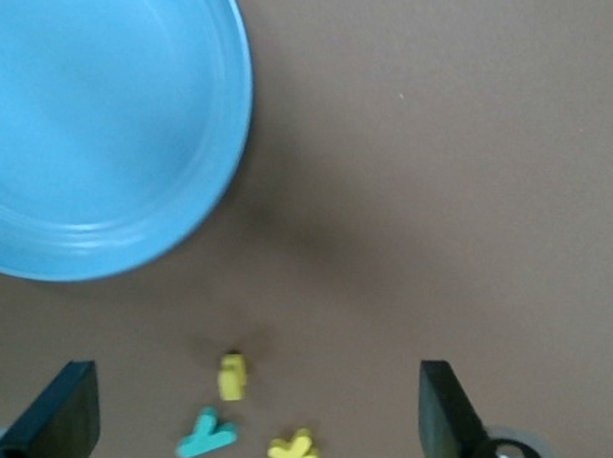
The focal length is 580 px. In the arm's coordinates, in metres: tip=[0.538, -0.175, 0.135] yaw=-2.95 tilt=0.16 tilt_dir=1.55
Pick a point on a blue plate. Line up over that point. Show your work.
Blue plate: at (39, 64)
Where the gripper would land: (285, 210)
Gap right in the picture ≈ -0.120 m
Gap up in the picture ≈ 0.079 m
Picture right, in the arm's axes = (cos(yaw), sin(yaw)) = (cos(-2.95), sin(-2.95)) = (-0.982, -0.190)
Picture up, in the arm's axes = (-sin(yaw), cos(yaw)) = (0.190, -0.982)
Move = gap right * picture right + gap up * picture up = -0.120 * (-0.982, -0.190) + 0.079 * (0.190, -0.982) = (0.133, -0.055) m
New position = tip + move = (0.538, -0.175) + (0.133, -0.055) = (0.671, -0.230) m
Distance to move = sqrt(0.133^2 + (-0.055)^2) = 0.144 m
Lined up to begin with (within 0.02 m)? 0.144 >= 0.02, so no
